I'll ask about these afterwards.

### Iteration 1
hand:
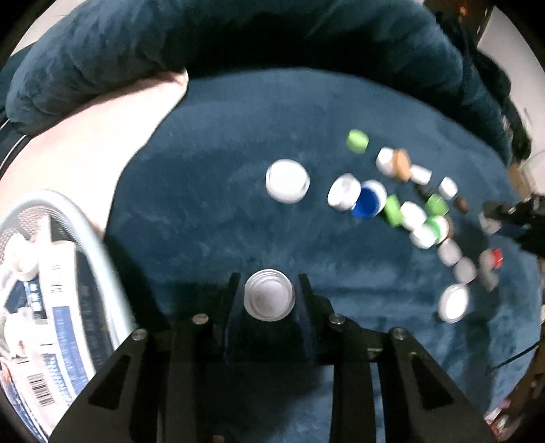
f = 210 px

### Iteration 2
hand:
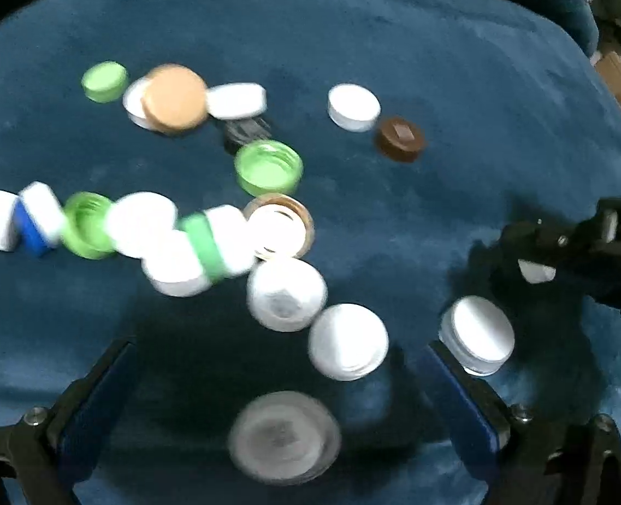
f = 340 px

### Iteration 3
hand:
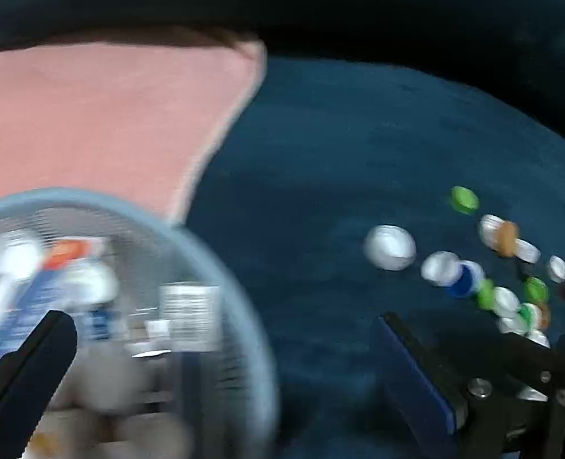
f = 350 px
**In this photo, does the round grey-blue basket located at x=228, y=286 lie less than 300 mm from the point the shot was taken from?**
yep

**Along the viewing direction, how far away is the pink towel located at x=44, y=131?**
303 mm

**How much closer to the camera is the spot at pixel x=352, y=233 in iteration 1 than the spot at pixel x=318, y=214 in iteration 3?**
136 mm

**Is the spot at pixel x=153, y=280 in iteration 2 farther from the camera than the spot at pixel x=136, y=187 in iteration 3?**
nope

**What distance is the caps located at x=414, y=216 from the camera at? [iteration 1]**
182 mm

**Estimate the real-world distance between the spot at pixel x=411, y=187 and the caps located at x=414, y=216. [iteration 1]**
71 mm

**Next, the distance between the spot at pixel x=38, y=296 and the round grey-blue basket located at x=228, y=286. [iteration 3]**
111 mm

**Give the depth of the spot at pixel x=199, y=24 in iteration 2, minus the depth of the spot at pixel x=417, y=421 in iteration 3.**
135 mm

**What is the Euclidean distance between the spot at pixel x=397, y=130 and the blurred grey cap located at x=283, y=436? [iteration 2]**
173 mm

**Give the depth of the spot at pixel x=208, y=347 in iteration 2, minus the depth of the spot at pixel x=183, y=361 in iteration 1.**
82 mm

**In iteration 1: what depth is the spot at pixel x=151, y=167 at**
199 mm

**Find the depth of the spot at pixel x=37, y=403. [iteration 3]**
69 mm

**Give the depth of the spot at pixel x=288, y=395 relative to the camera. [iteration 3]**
238 mm

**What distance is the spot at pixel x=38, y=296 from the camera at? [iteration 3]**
163 mm

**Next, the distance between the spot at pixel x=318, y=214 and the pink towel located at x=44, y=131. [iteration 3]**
297 mm

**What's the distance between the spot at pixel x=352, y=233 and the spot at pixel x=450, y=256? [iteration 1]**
131 mm

